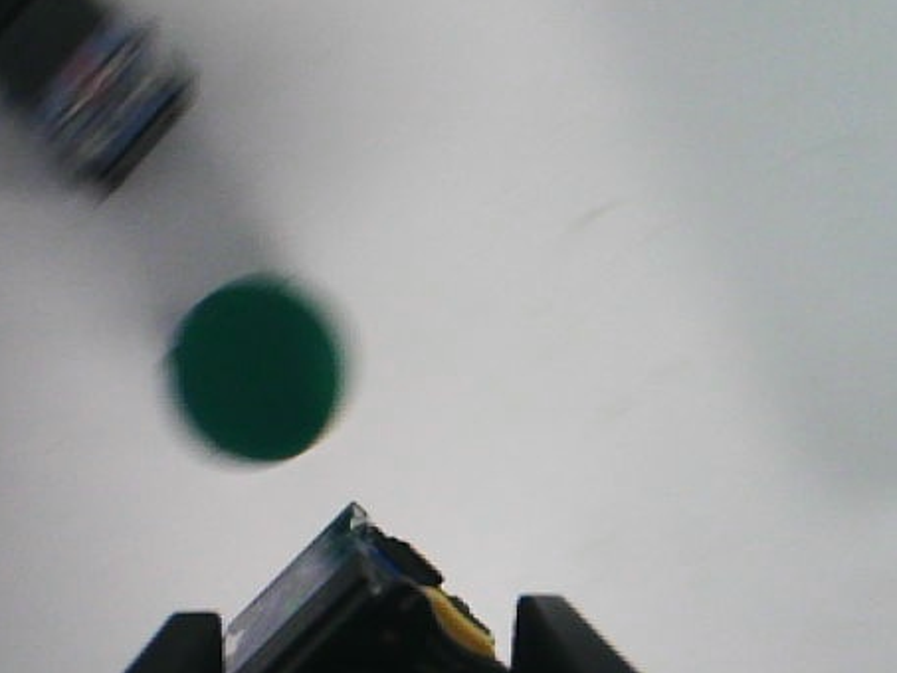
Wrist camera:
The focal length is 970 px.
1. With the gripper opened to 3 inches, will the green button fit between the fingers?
Yes
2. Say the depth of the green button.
Approx. 8.1 inches
